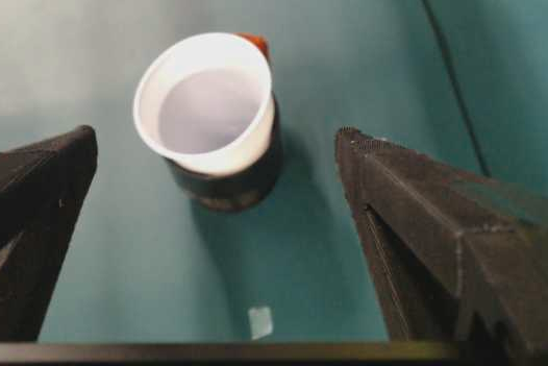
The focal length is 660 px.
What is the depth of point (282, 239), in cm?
40.1
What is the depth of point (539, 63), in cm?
43.7
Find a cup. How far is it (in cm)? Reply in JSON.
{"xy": [205, 111], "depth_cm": 39.6}
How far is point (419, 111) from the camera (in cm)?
43.0
